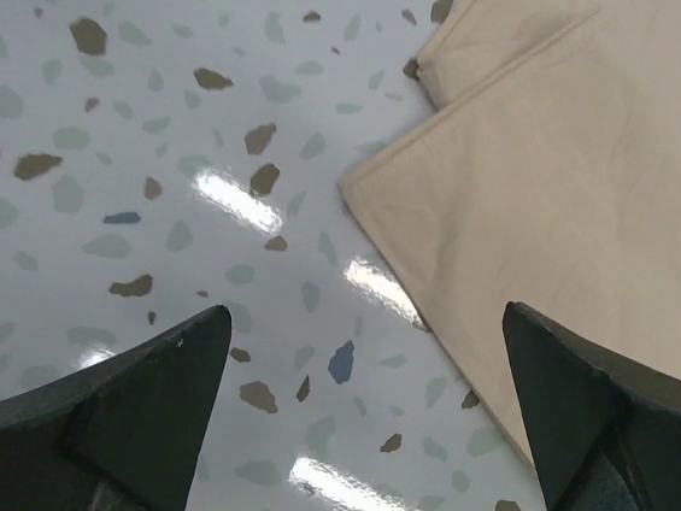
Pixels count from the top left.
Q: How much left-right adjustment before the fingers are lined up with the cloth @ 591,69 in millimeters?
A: 128 right
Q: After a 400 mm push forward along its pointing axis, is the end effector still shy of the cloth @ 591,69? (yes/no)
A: no
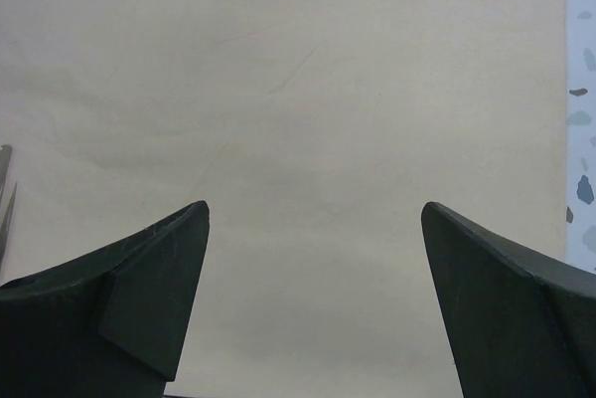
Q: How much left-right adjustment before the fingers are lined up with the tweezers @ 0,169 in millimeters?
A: 257 left
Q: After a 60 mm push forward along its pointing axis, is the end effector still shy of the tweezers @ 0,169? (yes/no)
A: yes
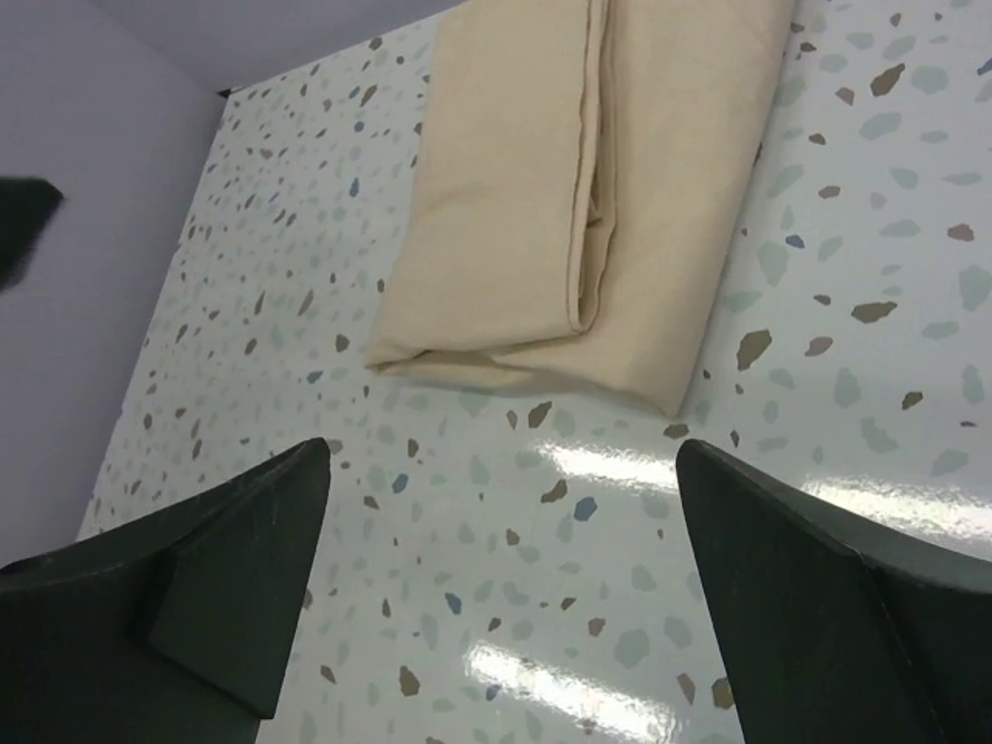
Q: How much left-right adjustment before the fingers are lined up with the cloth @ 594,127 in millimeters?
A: 52 right
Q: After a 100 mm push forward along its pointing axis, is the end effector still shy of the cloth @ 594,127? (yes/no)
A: yes
